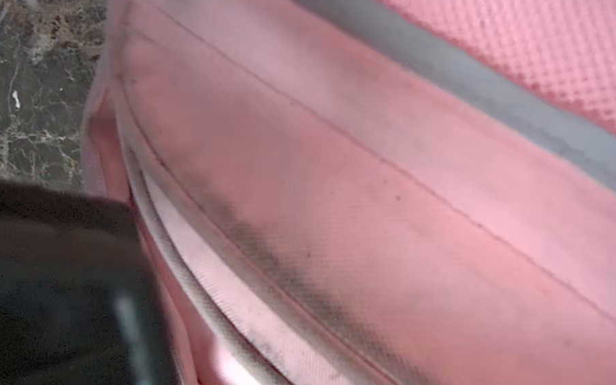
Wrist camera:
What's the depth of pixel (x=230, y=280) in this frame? About 4.2 in from the camera.
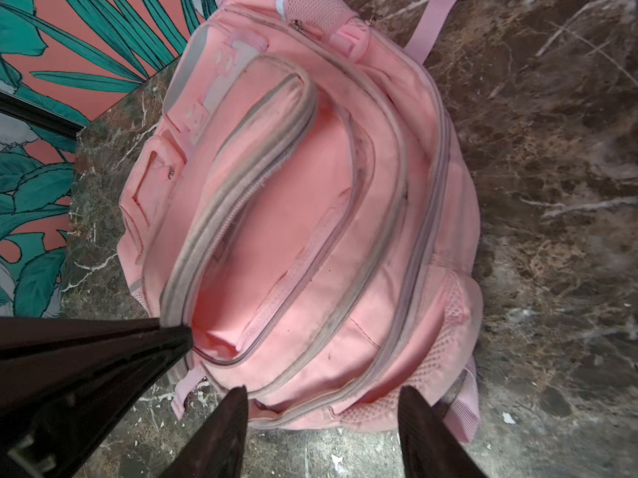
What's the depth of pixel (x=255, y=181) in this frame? About 5.5 in from the camera.
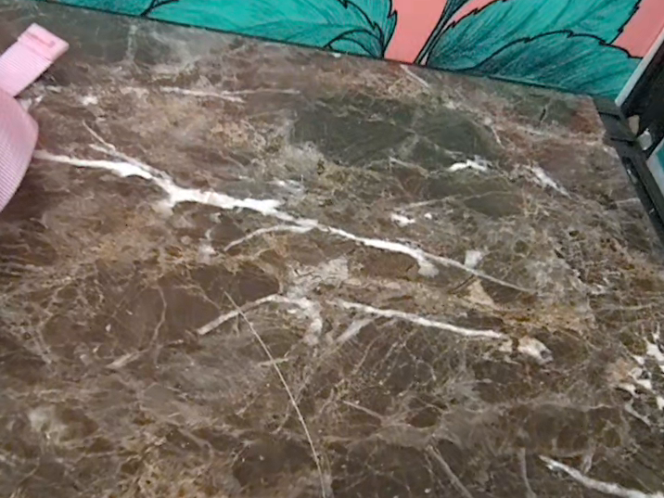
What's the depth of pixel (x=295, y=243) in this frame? About 12.3 in from the camera.
